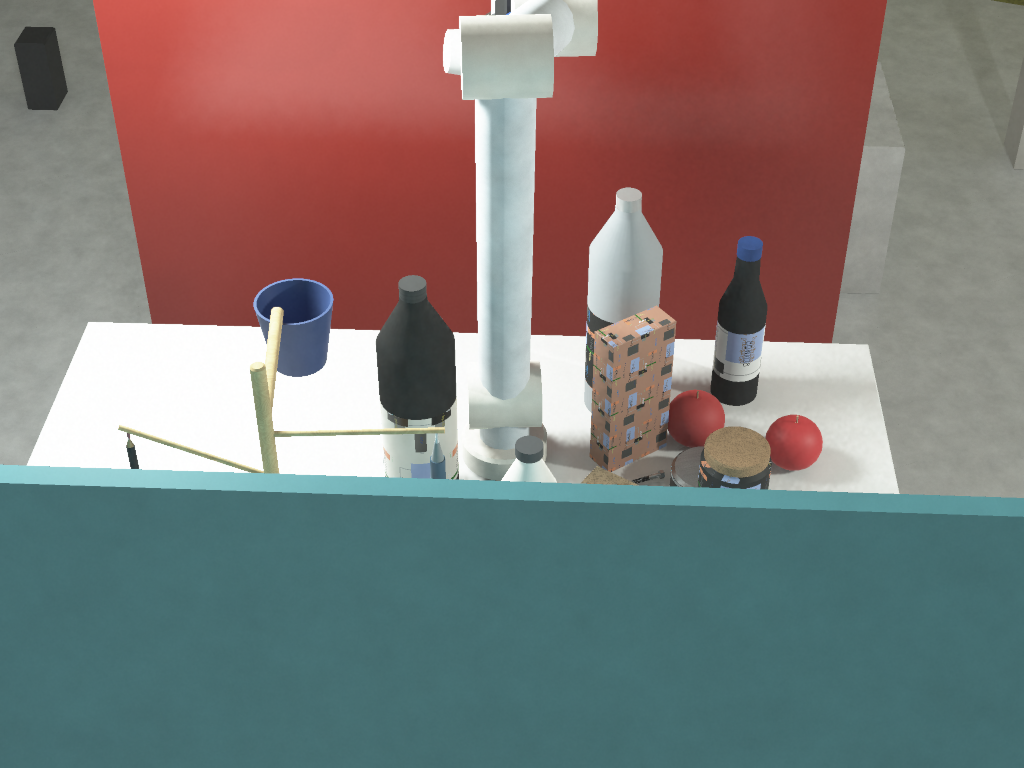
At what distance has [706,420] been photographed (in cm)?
190.2

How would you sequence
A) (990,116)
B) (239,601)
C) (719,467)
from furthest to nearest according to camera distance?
(990,116)
(719,467)
(239,601)

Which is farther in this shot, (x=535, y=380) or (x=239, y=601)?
(x=535, y=380)

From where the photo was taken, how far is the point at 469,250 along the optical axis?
2.394 m

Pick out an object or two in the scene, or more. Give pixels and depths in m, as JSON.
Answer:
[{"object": "cup", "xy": [301, 337], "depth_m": 1.670}]

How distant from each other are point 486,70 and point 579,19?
201 millimetres

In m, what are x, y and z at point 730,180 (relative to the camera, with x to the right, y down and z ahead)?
(0.320, -0.298, 2.293)

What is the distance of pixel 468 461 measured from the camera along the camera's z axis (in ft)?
6.247

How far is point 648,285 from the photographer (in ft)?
6.104

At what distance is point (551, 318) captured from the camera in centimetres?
246.8

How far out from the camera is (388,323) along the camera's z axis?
67.36 inches

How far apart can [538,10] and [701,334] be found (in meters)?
0.993

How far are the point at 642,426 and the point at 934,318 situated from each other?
6.121 ft

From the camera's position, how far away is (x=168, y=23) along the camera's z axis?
2.178m

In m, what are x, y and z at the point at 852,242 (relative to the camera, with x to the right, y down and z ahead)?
(0.773, -0.321, 3.550)

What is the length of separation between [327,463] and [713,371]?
505mm

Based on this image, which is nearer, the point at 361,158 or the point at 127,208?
the point at 361,158

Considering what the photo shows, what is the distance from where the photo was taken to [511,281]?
1693 millimetres
